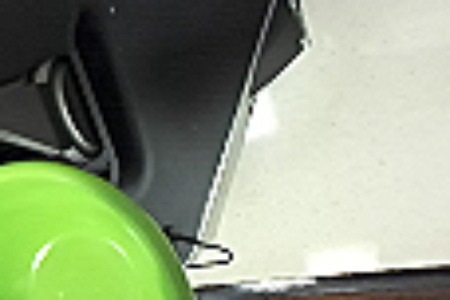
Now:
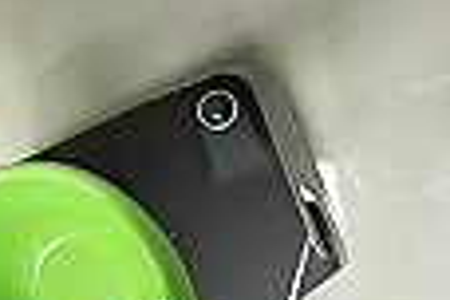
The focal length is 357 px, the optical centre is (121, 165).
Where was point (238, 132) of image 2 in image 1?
out of view
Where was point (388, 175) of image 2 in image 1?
out of view
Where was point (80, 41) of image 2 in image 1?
out of view
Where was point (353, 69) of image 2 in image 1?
out of view
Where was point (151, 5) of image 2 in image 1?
out of view
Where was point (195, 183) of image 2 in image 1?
out of view
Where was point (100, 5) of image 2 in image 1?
out of view
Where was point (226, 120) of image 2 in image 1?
out of view
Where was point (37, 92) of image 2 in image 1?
out of view
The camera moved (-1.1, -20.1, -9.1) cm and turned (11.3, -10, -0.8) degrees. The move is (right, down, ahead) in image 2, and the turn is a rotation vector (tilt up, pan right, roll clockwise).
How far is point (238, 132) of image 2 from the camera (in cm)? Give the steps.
In image 1: out of view, so can't triangulate
Depth by eye ≈ 47.9 cm
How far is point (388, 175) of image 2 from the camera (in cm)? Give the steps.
In image 1: out of view, so can't triangulate
Depth by eye ≈ 64.2 cm
